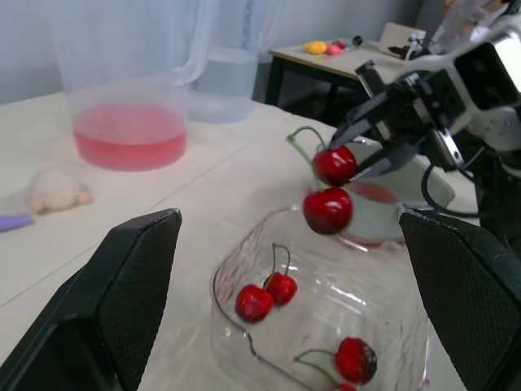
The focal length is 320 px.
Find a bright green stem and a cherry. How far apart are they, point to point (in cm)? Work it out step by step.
Bright green stem: pixel (322, 371), depth ≈ 25.5 cm
Cherry: pixel (254, 303), depth ≈ 27.2 cm
Difference in the image plane ≈ 7.4 cm
Depth difference = 27.2 − 25.5 = 1.7 cm
Straight-line distance = √(difference in the image plane² + depth difference²) = √(7.4² + 1.7²) = 7.6 cm
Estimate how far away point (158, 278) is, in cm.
8.0
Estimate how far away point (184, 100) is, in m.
0.459
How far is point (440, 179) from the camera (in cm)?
38.8
